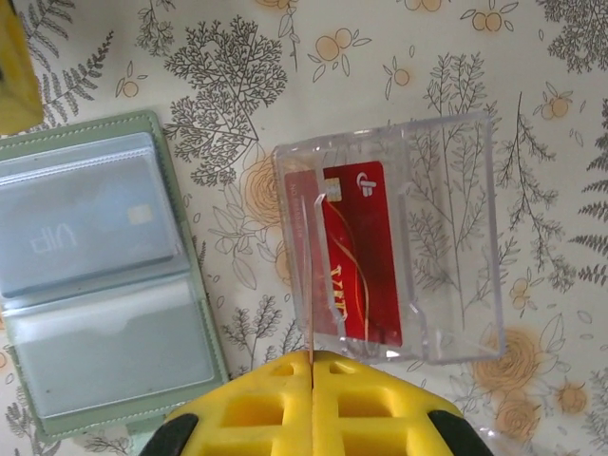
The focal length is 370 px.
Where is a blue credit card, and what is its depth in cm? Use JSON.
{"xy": [89, 218], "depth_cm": 18.0}
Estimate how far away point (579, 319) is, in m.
0.230
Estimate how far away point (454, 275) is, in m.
0.216
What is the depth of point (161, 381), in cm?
20.1
